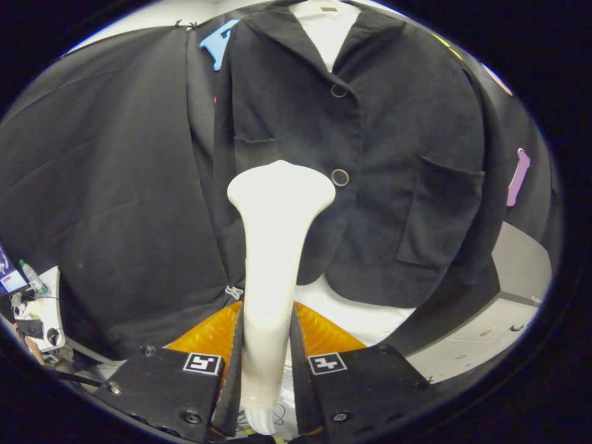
1. Measure how much further back the point at (119, 212) is relative to the point at (330, 156). Give it in m. Just the number.
0.296
2. If I'm looking through this camera, how far away is the point at (415, 235) in m? Just the number.
0.199
3. camera to the point at (330, 166) distance pls
Give it in m. Just the number.
0.210
